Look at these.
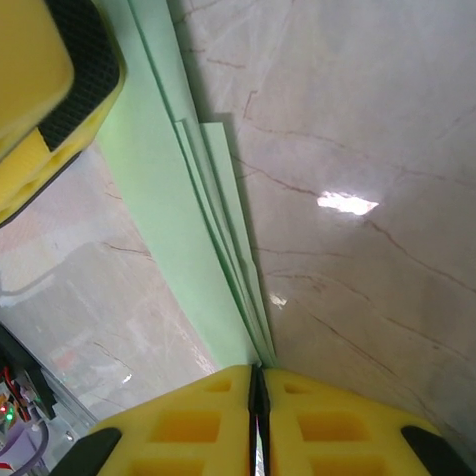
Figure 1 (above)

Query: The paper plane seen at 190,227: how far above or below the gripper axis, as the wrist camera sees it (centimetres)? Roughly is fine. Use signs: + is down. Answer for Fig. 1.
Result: -4
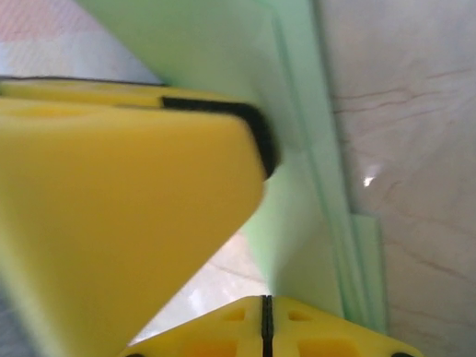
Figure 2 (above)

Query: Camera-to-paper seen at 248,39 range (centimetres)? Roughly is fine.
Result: 7
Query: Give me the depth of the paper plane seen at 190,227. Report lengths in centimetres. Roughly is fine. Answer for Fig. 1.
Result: 8
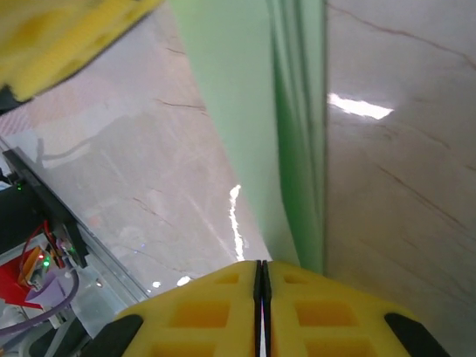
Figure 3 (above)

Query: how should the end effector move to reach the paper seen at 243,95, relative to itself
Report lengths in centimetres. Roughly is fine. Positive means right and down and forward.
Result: +0, -5, +1
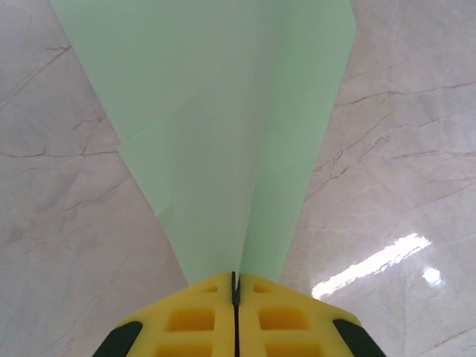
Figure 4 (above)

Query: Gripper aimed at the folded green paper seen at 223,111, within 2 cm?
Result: No
